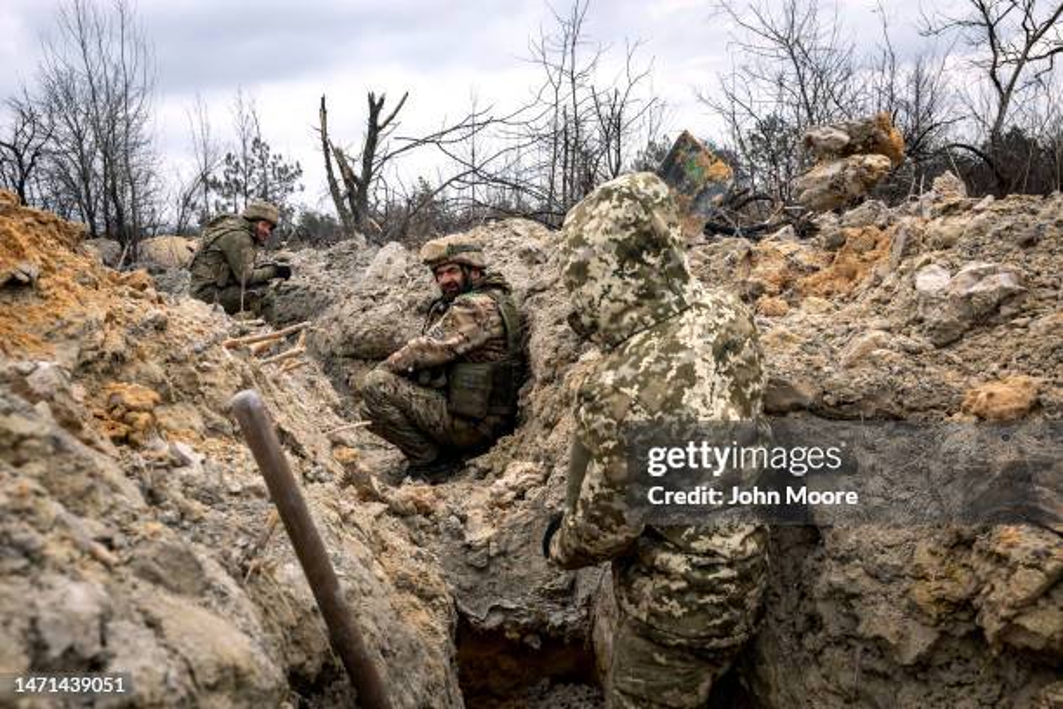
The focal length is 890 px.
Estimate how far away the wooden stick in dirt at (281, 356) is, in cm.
391.7
